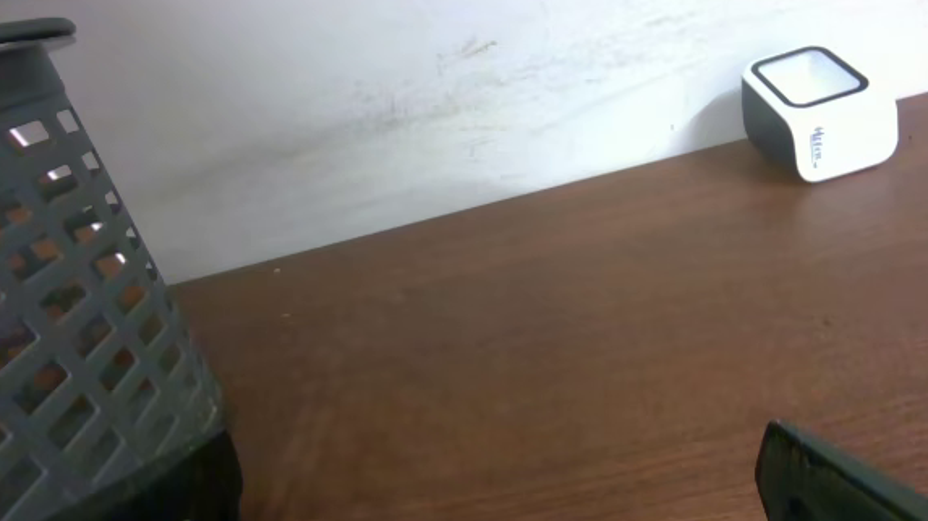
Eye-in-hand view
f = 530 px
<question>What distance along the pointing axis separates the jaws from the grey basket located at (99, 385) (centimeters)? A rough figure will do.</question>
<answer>13 cm.</answer>
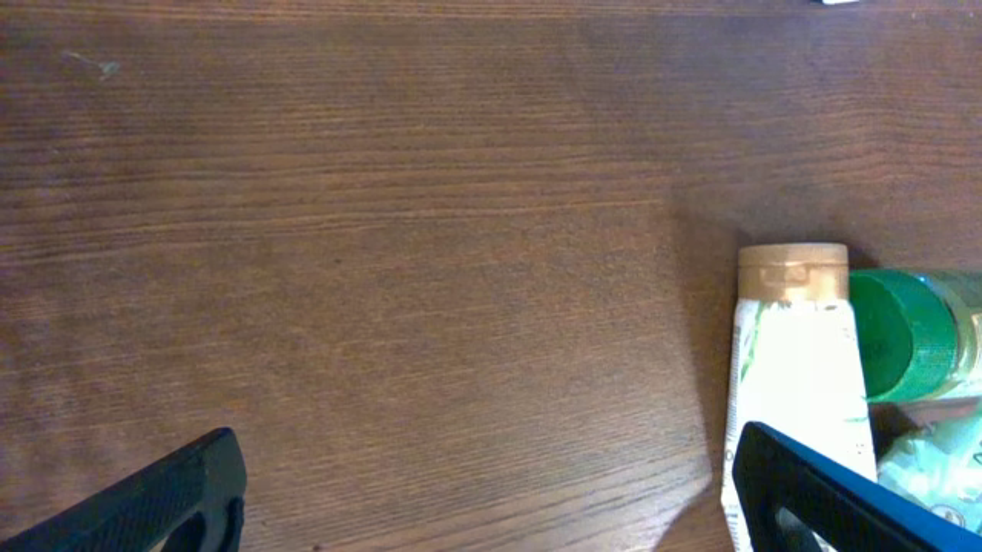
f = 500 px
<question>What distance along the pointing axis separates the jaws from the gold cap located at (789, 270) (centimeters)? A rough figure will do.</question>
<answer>14 cm.</answer>
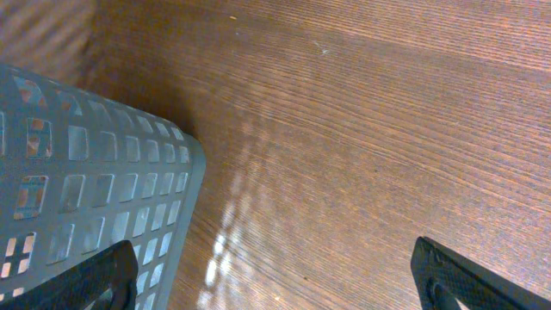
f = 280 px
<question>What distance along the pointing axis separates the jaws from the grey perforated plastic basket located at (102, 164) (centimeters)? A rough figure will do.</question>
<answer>10 cm.</answer>
